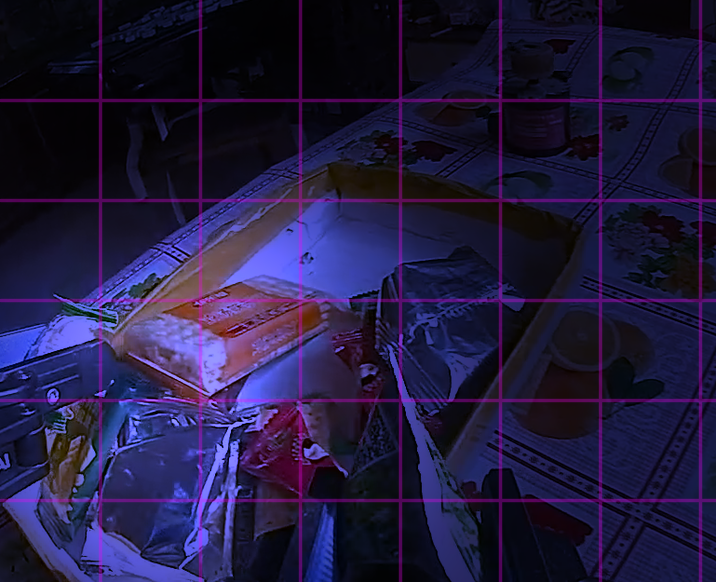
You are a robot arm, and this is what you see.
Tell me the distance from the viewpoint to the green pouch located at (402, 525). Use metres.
It's roughly 0.094 m from the lens.
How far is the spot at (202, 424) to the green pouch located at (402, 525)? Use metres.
About 0.156 m, straight-line.
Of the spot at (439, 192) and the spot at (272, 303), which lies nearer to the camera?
That's the spot at (272, 303).
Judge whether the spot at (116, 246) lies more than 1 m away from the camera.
yes
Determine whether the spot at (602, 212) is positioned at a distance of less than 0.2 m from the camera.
no
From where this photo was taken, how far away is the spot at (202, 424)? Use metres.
The spot at (202, 424) sits about 0.231 m away.
